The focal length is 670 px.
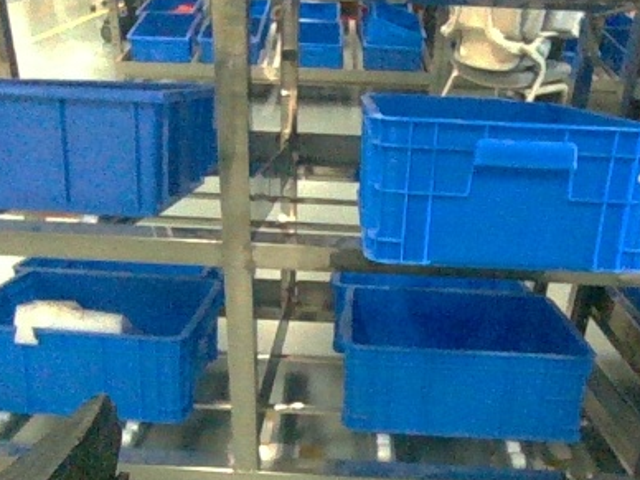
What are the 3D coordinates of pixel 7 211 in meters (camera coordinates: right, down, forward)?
(-0.439, -0.039, 0.953)

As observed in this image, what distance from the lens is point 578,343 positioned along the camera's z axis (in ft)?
3.871

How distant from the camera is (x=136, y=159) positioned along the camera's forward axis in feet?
3.006

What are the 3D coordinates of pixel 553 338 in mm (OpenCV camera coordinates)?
(465, 198, 1306)

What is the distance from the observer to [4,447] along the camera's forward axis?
110.4 centimetres

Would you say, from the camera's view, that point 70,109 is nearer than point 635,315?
Yes

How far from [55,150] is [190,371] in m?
0.456

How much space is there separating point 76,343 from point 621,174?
2.871 ft

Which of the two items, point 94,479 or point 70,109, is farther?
point 70,109

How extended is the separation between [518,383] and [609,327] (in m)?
0.606

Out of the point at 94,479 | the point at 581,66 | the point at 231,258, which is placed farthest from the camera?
the point at 581,66

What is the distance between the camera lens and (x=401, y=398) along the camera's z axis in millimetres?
1147

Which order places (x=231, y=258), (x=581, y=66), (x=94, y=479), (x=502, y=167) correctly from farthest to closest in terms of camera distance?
(x=581, y=66), (x=231, y=258), (x=502, y=167), (x=94, y=479)

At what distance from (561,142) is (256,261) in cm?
41.5

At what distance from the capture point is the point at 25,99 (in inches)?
35.46

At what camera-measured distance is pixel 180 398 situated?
1.152 meters

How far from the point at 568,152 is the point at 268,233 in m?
0.404

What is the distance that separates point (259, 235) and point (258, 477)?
1.383 ft

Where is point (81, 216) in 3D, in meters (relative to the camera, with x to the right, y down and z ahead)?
(-0.334, -0.032, 0.949)

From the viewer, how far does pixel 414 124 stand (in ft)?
2.306

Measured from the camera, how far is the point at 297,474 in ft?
3.497

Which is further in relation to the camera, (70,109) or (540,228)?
(70,109)

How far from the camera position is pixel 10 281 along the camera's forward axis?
1.351 meters
